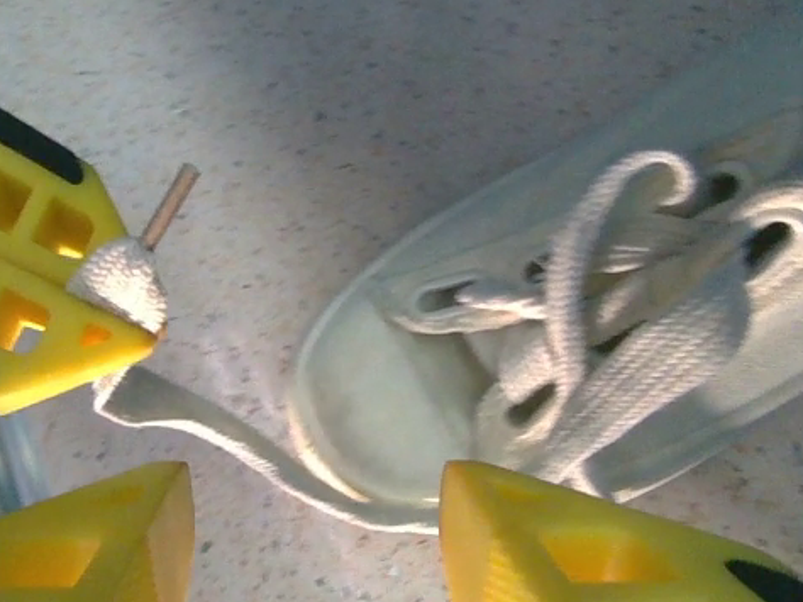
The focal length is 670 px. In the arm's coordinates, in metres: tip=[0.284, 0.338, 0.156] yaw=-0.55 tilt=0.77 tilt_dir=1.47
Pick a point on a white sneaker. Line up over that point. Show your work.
White sneaker: pixel (583, 326)
Where the gripper would land: (452, 446)
Error right in the image ≈ 0.036 m
Error up in the image ≈ 0.028 m
Image right, in the arm's axes = (cos(yaw), sin(yaw)) = (cos(-0.55), sin(-0.55)) = (0.853, -0.523)
Image up, in the arm's axes = (-sin(yaw), cos(yaw)) = (0.523, 0.853)
Move = error right × image right + error up × image up = 0.036 × (0.853, -0.523) + 0.028 × (0.523, 0.853) = (0.045, 0.005) m
New position = tip + move = (0.284, 0.338) + (0.045, 0.005) = (0.329, 0.343) m
Length of the move = √(0.045² + 0.005²) = 0.045 m
Already lined up (within 0.02 m)? 0.045 ≥ 0.02, so no
